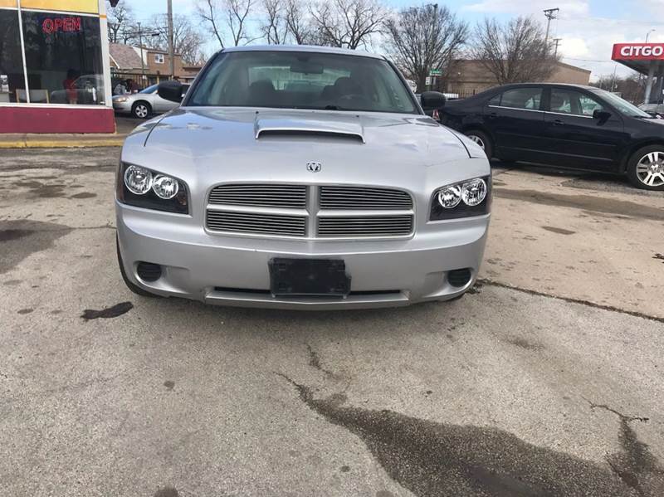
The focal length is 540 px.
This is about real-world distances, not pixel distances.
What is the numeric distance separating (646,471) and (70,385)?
2481mm

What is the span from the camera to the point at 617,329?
3.38 m

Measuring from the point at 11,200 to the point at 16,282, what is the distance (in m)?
2.80

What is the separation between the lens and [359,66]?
4359 mm

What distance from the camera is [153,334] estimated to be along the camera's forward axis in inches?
118

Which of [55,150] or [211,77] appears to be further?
[55,150]

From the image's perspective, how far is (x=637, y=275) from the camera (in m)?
4.41

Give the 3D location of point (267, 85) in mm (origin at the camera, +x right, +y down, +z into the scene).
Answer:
(-474, -1200, 4000)

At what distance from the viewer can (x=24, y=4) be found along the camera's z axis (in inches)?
448

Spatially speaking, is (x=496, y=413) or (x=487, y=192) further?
(x=487, y=192)

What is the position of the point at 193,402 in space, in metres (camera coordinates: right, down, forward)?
(-0.62, 0.69, 2.42)

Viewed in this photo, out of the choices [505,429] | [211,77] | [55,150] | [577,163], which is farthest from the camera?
[55,150]

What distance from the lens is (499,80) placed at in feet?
169

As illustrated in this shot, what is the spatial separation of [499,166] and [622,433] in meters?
8.58

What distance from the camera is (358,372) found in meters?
2.72

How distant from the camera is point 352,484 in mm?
1983

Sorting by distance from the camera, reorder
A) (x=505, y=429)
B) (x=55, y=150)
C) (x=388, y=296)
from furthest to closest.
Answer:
(x=55, y=150)
(x=388, y=296)
(x=505, y=429)

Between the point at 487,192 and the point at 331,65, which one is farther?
the point at 331,65

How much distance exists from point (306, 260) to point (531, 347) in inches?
57.7

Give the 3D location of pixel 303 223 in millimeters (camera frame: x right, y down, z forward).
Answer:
(-137, -119, 2596)

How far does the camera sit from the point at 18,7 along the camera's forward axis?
11344mm

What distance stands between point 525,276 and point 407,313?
4.50ft

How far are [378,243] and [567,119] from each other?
728 cm
